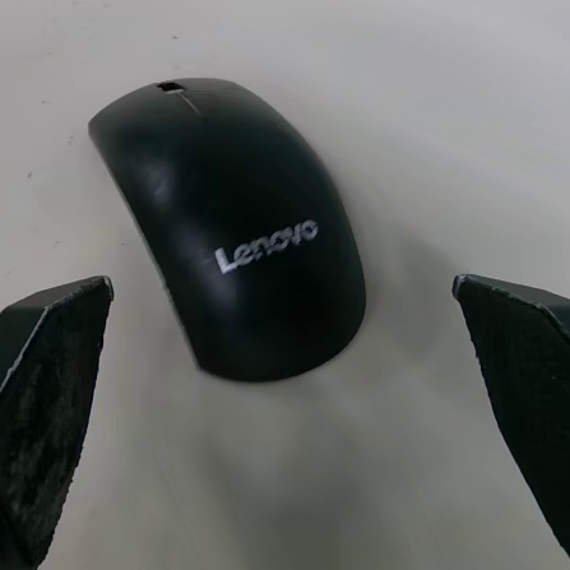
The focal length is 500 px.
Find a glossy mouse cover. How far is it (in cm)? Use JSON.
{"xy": [233, 203], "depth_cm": 12.7}
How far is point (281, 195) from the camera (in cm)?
13.0
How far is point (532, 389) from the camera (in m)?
0.07
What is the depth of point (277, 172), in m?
0.13
